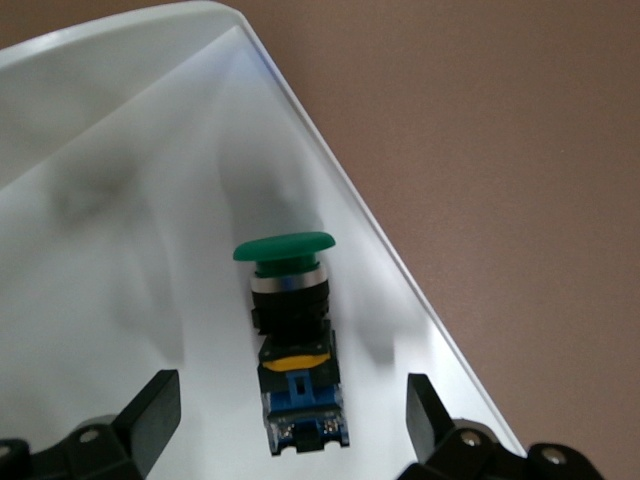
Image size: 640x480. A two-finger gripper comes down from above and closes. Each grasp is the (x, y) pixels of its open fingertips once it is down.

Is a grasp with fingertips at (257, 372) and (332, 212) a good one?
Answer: No

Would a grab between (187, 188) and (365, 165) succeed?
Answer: No

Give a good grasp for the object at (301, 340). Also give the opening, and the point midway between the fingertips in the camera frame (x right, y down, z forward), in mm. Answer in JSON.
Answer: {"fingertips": [[236, 335], [361, 322]], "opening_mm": 53, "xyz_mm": [-10, 37, 161]}

